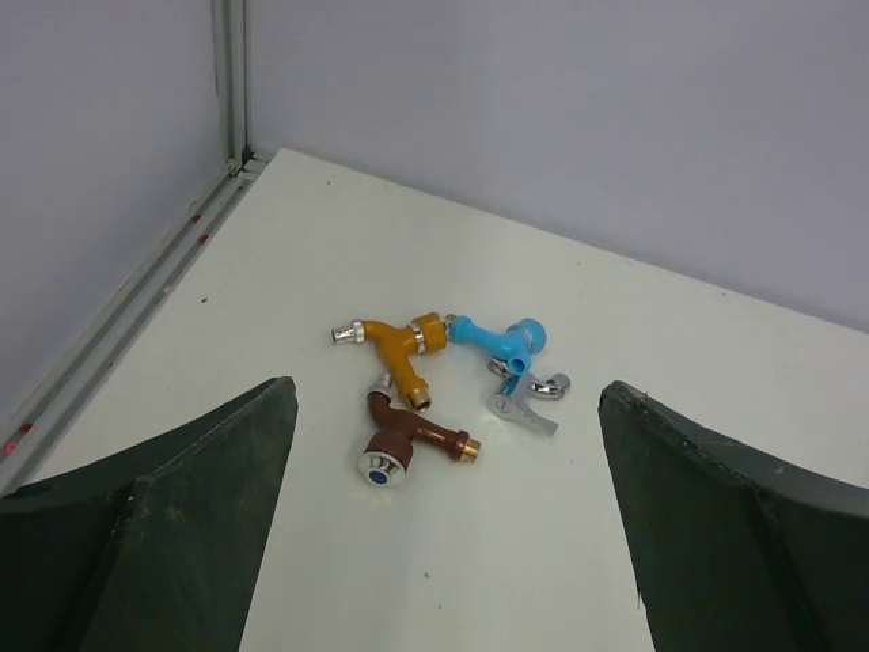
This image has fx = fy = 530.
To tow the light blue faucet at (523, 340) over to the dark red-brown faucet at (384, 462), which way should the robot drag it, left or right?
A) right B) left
B
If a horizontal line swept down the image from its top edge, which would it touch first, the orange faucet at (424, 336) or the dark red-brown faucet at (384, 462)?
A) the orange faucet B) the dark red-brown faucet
A
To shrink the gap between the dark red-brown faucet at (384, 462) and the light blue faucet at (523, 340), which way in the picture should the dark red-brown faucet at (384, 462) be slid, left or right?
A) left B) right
B
